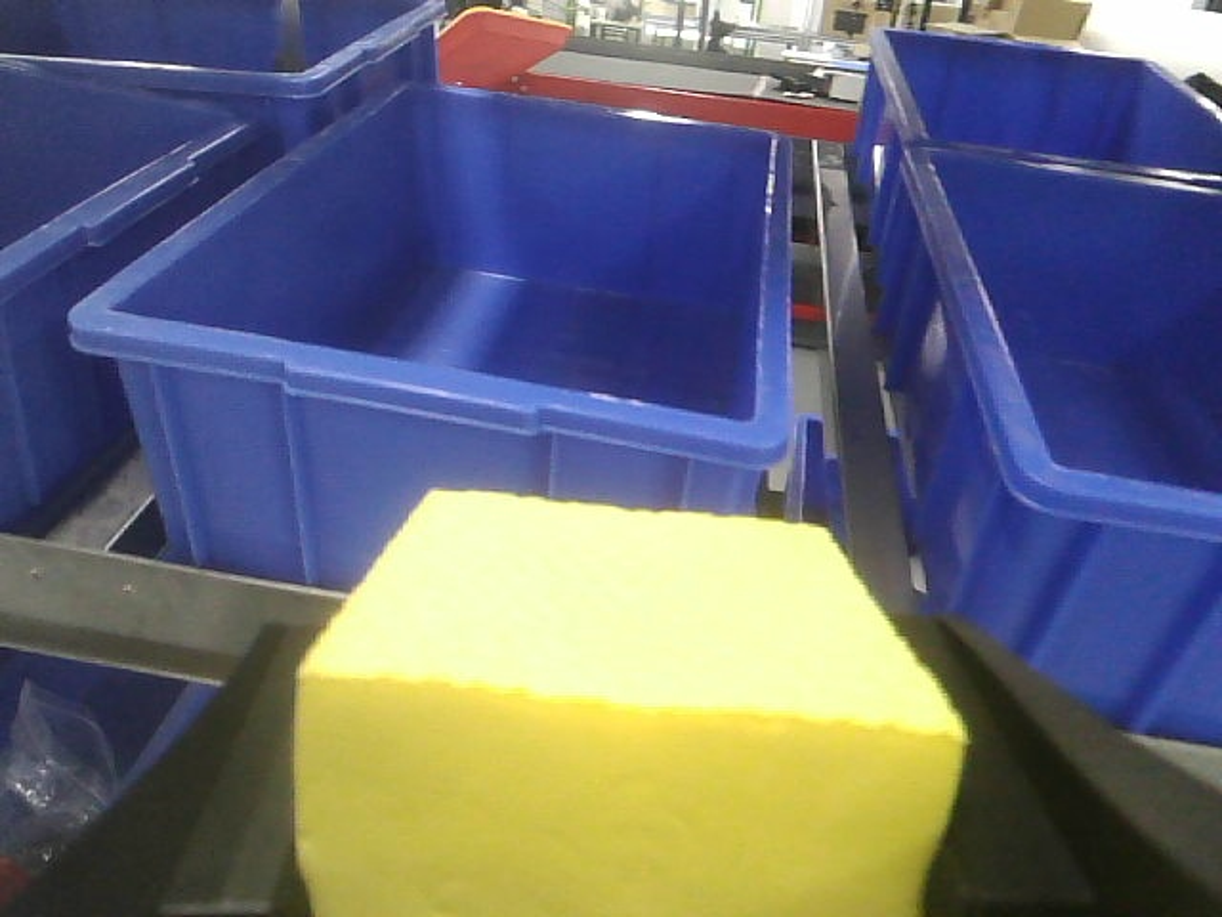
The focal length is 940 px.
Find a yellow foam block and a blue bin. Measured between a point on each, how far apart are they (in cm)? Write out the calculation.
Yellow foam block: pixel (621, 717), depth ≈ 7.5 cm
Blue bin: pixel (480, 287), depth ≈ 85.8 cm
Difference across the image ≈ 19.1 cm
Depth difference = 85.8 − 7.5 = 78.3 cm
Straight-line distance = √(difference across the image² + depth difference²) = √(19.1² + 78.3²) = 80.6 cm
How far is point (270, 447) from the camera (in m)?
0.451
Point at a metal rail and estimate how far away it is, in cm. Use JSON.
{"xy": [134, 602], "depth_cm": 54.9}
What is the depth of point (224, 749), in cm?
8.4
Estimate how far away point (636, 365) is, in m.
0.803
